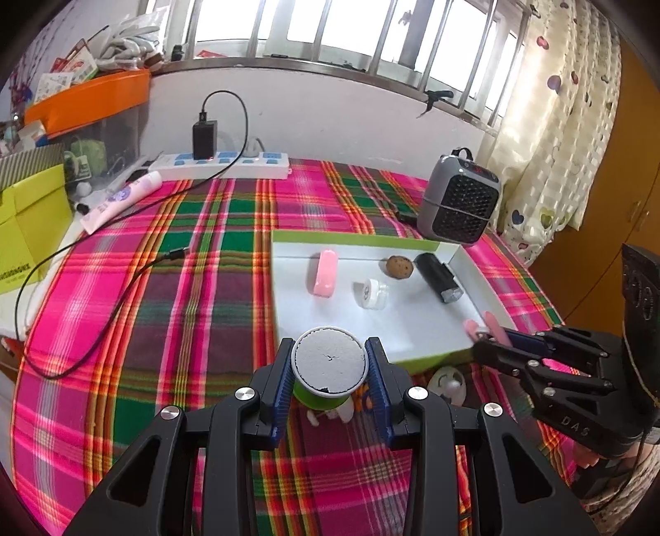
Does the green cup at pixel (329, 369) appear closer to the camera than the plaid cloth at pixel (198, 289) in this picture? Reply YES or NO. YES
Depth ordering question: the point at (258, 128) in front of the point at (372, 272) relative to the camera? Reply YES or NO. NO
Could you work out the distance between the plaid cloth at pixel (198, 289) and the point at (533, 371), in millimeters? 271 millimeters
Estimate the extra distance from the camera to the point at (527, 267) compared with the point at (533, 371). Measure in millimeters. 699 millimeters
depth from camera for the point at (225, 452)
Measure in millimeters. 51 millimeters
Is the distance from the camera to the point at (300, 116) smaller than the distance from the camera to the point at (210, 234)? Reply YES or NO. NO
